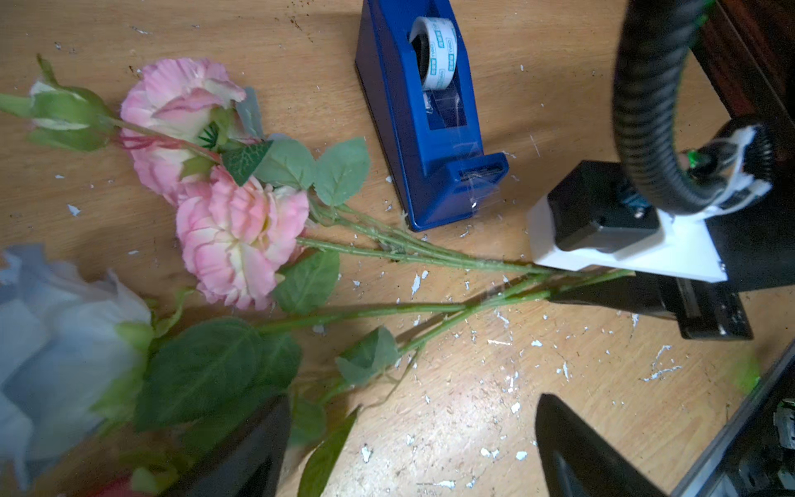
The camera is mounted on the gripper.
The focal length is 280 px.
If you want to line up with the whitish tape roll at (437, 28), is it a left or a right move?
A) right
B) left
A
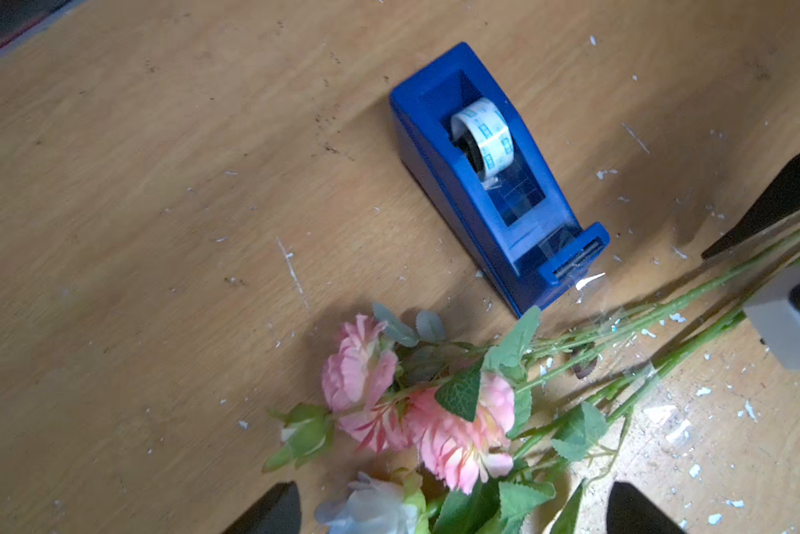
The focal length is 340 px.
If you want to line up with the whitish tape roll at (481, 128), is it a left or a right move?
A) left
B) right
B
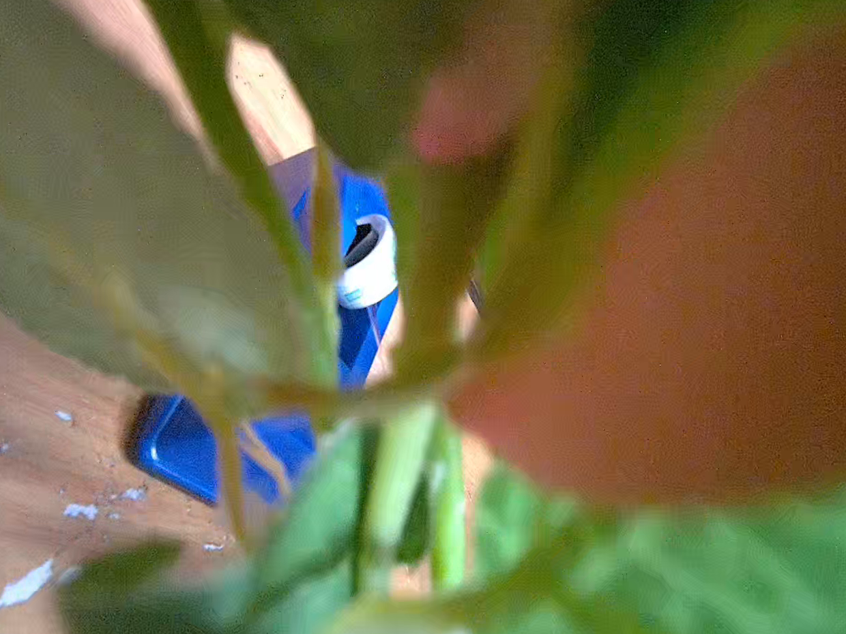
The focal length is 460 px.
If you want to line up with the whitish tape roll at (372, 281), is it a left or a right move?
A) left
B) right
A
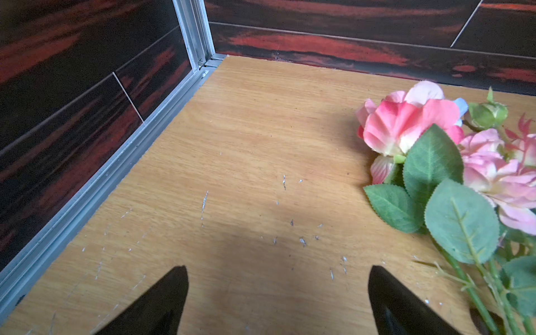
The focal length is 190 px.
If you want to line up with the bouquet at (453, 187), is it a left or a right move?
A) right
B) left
A
